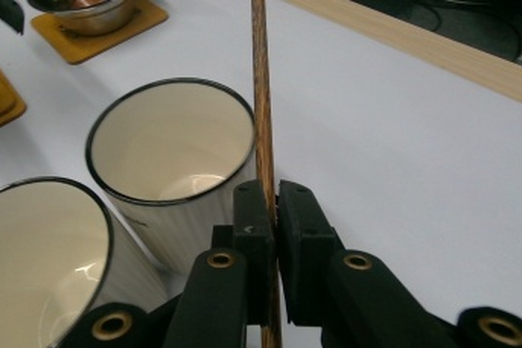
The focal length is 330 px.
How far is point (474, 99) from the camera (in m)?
0.298
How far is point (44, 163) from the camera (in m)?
0.296
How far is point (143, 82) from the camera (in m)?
0.351
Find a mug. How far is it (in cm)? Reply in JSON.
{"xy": [171, 148], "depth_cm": 22.9}
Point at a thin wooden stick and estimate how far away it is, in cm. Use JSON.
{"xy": [271, 336], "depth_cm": 8.6}
